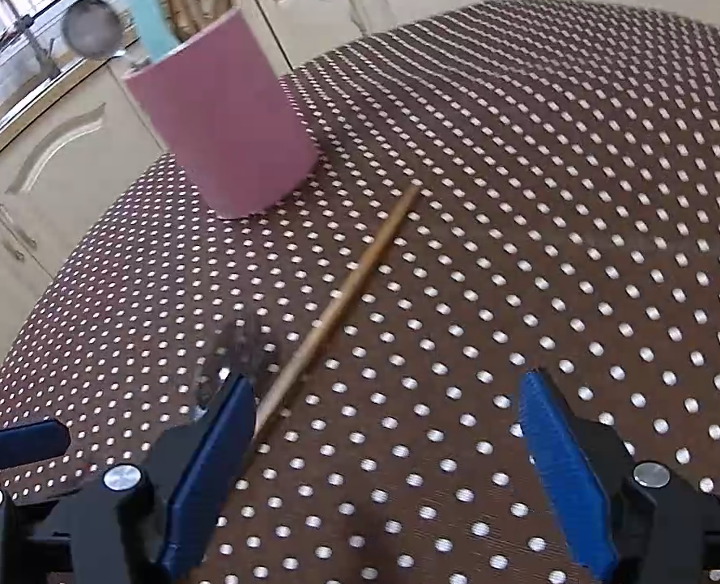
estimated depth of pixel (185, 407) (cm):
21.1
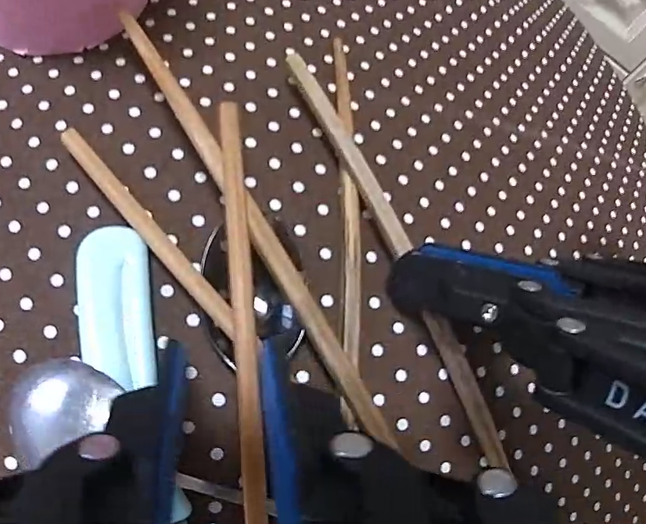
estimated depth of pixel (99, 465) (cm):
6.9
